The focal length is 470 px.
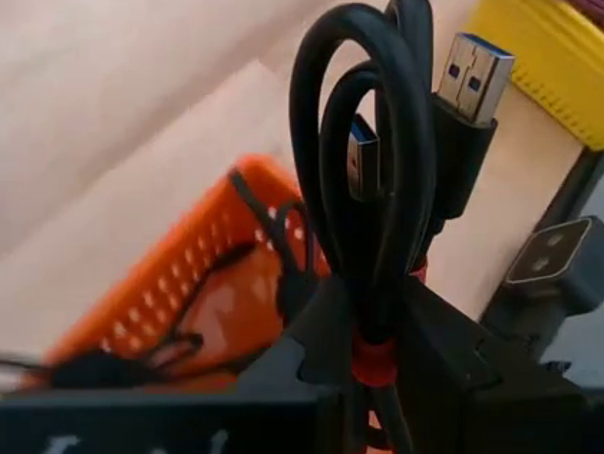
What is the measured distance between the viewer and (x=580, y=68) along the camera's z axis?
0.891 ft

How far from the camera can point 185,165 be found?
0.252 meters

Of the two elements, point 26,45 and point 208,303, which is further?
point 26,45

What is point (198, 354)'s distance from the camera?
0.178 meters

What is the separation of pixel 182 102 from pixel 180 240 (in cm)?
12.0

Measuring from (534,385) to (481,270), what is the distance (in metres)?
0.233

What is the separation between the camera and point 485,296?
272 millimetres

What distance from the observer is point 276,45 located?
0.287m

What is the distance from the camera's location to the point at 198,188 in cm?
24.9

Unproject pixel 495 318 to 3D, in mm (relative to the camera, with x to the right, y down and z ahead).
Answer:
(106, 50, 248)

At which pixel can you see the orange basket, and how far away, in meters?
(178, 265), 0.173 meters

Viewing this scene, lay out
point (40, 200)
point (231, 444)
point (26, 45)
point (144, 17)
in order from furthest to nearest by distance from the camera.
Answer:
1. point (144, 17)
2. point (26, 45)
3. point (40, 200)
4. point (231, 444)

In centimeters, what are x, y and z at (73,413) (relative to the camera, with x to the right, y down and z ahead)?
(-1.7, 1.4, 3.6)

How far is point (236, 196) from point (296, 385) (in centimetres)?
12.9

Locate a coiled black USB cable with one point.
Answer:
(365, 160)

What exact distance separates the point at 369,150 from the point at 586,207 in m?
0.278

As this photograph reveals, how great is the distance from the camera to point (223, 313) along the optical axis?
7.65 inches

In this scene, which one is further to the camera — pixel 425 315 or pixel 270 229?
pixel 270 229

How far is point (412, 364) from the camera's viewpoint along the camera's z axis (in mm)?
84
